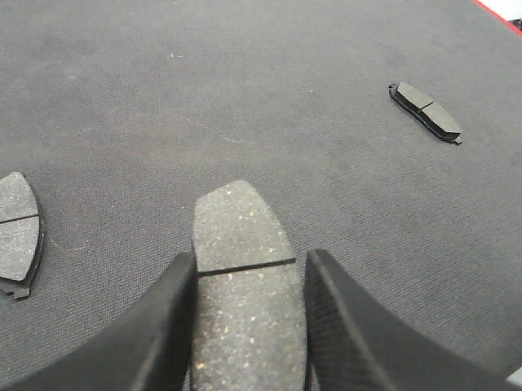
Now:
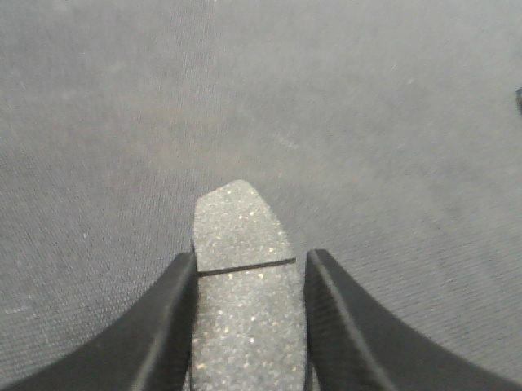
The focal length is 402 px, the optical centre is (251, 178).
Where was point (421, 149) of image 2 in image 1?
[321, 132]
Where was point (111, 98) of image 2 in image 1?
[113, 128]
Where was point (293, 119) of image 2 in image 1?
[233, 125]
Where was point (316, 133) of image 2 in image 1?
[249, 132]
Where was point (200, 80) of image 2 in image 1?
[168, 109]
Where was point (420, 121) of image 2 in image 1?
[319, 115]
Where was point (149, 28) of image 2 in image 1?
[130, 82]
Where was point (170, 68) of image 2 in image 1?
[148, 104]
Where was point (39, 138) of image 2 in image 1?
[74, 157]
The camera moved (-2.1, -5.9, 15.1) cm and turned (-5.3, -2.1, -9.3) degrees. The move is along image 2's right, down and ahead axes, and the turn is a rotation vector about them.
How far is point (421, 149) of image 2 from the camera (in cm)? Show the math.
Same point in image 1: (321, 132)
Lens distortion: small
With the camera's turn undone = (321, 132) rotated by (5.3, 2.1, 9.3) degrees = (347, 107)
Parallax in x = 347 - 421 = -74 px
Pixels from centre = 347 - 251 = 96 px
Depth = (focal length * move right - pixels from centre * move ahead) / parallax = (402 * (-2.1) - 96 * 15.1) / (-74) = (-844.2 - 1449.6) / (-74) = -2293.8 / (-74) = 31.0 cm
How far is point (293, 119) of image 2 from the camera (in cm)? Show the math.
Same point in image 1: (233, 125)
Lens distortion: small
With the camera's turn undone = (233, 125) rotated by (5.3, 2.1, 9.3) degrees = (260, 86)
Parallax in x = 260 - 293 = -33 px
Pixels from centre = 260 - 251 = 9 px
Depth = (focal length * move right - pixels from centre * move ahead) / parallax = (402 * (-2.1) - 9 * 15.1) / (-33) = (-844.2 - 135.9) / (-33) = -980.1 / (-33) = 29.7 cm
